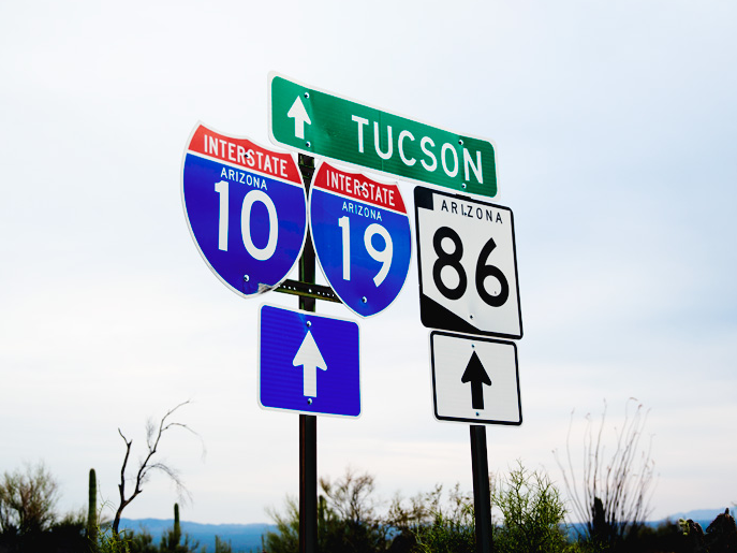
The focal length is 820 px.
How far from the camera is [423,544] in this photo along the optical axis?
10.4 metres

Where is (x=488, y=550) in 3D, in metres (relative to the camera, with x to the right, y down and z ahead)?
(0.84, 1.91, 5.74)

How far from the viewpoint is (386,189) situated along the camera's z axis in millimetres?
6598

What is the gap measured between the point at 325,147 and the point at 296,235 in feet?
2.50

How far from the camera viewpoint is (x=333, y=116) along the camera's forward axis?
20.6 feet

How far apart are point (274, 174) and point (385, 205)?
41.1 inches

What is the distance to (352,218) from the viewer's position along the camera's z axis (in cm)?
633

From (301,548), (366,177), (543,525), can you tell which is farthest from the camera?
(543,525)

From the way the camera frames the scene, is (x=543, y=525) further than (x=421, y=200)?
Yes

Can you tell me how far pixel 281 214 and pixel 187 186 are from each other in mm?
731

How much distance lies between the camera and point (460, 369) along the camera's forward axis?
18.9 feet

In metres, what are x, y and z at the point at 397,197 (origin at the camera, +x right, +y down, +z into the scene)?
(0.23, -0.64, 6.65)

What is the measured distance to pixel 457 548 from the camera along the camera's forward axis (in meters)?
10.4

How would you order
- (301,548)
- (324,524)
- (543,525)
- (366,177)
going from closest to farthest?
(301,548) → (366,177) → (543,525) → (324,524)

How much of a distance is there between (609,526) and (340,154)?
8.05 metres

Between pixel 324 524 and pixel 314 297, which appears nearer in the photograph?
pixel 314 297

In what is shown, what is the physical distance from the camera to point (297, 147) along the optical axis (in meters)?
6.05

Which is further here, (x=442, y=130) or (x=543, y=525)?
(x=543, y=525)

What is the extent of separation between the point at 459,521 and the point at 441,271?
5.85m

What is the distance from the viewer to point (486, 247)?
21.0 ft

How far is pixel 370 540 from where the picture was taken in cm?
2152

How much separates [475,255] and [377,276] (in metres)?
0.78

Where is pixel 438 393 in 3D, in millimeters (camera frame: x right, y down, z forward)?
(473, 793, 5580)
